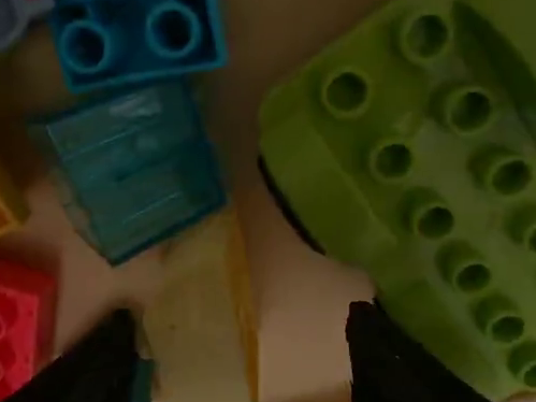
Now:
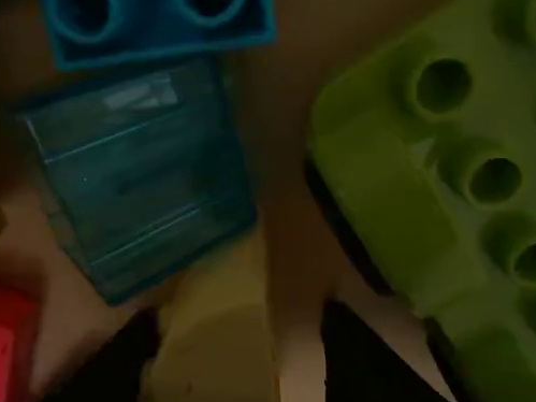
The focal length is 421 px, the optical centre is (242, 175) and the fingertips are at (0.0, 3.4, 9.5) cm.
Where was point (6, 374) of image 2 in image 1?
[34, 334]
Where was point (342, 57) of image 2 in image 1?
[287, 71]
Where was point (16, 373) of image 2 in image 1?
[41, 334]
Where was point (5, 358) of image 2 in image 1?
[32, 321]
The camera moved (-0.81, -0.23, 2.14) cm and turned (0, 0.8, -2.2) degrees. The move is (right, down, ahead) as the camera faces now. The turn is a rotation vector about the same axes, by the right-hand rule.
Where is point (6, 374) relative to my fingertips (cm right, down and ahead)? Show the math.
Same point in image 1: (34, 334)
Lens distortion: small
With the camera's turn undone = (34, 334) rotated by (0, -0.8, 2.2) degrees = (21, 327)
Shift in y = 327 - 374 = -47 px
Pixels from centre = 327 - 175 = 152 px
Depth = (focal length * move down - pixels from centre * move ahead) / shift = (421 * (-0.23) - 152 * 2.14) / (-47) = (-96.83 - 325.28) / (-47) = -422.11 / (-47) = 9.0 cm
Right of the camera = (x - centre x) * depth / focal length = (6 - 242) * 9.0 / 421 = -5.0 cm
Down from the camera = (y - centre y) * depth / focal length = (374 - 175) * 9.0 / 421 = 4.3 cm
Offset = (right, down, depth) - fingertips = (-5.0, 4.3, 9.0) - (0.0, 3.4, 9.5) = (-5.0, 0.9, -0.5) cm
Between the fingers? no
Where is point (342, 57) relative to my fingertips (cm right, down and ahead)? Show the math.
Same point in image 1: (287, 71)
Lens distortion: small
With the camera's turn undone = (287, 71) rotated by (0, -0.8, 2.2) degrees = (285, 73)
Shift in x = 285 - 342 = -57 px
Pixels from centre = 285 - 242 = 43 px
Depth = (focal length * move right - pixels from centre * move ahead) / shift = (421 * (-0.81) - 43 * 2.14) / (-57) = (-341.01 - 92.02) / (-57) = -433.03 / (-57) = 7.6 cm
Right of the camera = (x - centre x) * depth / focal length = (342 - 242) * 7.6 / 421 = 1.8 cm
Down from the camera = (y - centre y) * depth / focal length = (57 - 175) * 7.6 / 421 = -2.1 cm
Offset = (right, down, depth) - fingertips = (1.8, -2.1, 7.6) - (0.0, 3.4, 9.5) = (1.8, -5.5, -1.9) cm
Between the fingers? no
